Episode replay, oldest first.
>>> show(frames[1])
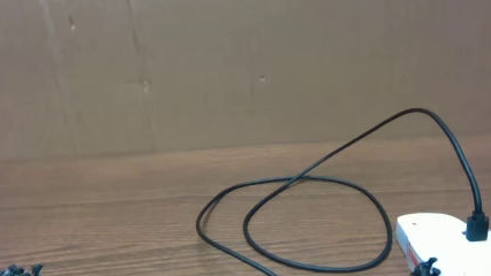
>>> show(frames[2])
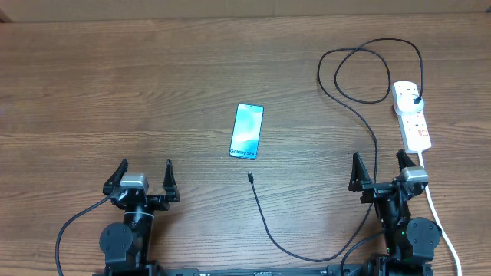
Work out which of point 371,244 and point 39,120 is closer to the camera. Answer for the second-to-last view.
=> Should be point 371,244.
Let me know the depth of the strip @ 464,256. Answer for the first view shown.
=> The camera is 28.0 centimetres from the strip @ 464,256.
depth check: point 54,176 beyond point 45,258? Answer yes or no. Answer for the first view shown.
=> Yes.
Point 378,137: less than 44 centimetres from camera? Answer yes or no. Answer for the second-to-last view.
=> No.
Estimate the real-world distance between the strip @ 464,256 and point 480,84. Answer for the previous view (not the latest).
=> It's about 38.9 centimetres.
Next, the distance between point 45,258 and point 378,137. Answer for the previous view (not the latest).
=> Estimated: 50.2 centimetres.
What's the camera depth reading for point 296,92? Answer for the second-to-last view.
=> The camera is 59.0 centimetres from point 296,92.
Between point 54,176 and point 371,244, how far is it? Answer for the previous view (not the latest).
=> They're about 48.8 centimetres apart.
